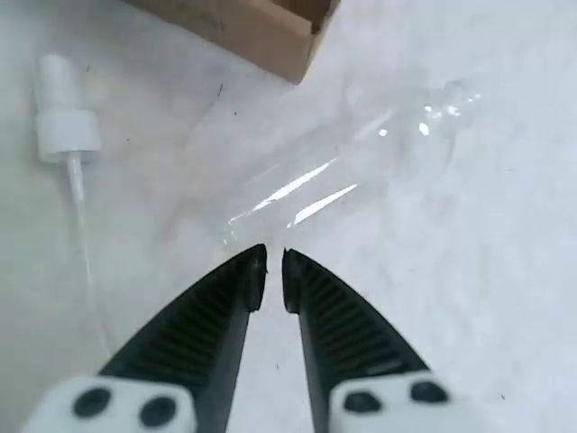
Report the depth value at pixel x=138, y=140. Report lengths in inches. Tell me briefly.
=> Pixel x=138, y=140 sits 7.2 inches from the camera.
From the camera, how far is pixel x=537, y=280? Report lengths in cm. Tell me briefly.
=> From the viewpoint of this photo, pixel x=537, y=280 is 19.2 centimeters away.
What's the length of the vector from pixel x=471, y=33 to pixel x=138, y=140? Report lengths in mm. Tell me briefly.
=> Measured point to point, pixel x=471, y=33 and pixel x=138, y=140 are 161 millimeters apart.
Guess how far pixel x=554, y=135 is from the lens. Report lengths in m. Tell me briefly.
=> Pixel x=554, y=135 is at a depth of 0.192 meters.
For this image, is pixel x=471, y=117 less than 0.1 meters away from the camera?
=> No.
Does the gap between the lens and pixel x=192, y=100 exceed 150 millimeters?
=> Yes.
